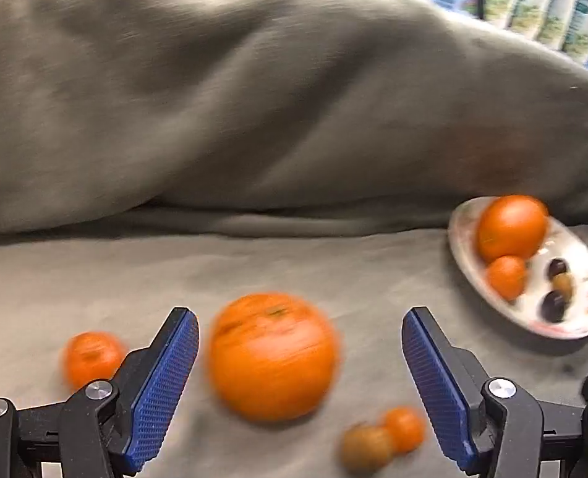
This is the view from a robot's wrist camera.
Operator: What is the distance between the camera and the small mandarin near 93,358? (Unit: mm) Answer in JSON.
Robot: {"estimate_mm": 178}
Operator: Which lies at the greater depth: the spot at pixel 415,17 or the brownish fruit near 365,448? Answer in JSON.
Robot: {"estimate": "spot at pixel 415,17"}
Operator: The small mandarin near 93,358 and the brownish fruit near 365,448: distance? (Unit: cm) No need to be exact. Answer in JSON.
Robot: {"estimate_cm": 15}
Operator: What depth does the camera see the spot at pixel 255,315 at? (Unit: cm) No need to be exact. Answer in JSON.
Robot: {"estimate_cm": 19}
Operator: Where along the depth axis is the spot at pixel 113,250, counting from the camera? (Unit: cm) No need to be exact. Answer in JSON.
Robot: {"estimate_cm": 27}
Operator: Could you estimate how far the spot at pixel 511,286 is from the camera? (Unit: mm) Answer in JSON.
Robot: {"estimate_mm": 271}
